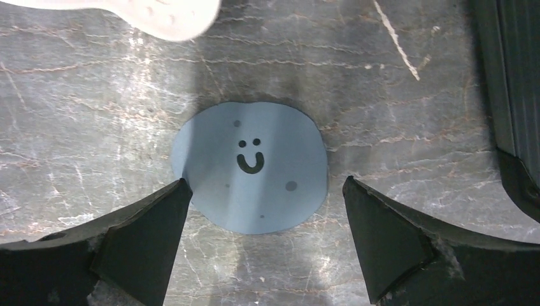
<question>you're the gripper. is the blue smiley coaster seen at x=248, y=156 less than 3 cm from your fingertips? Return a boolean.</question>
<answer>True</answer>
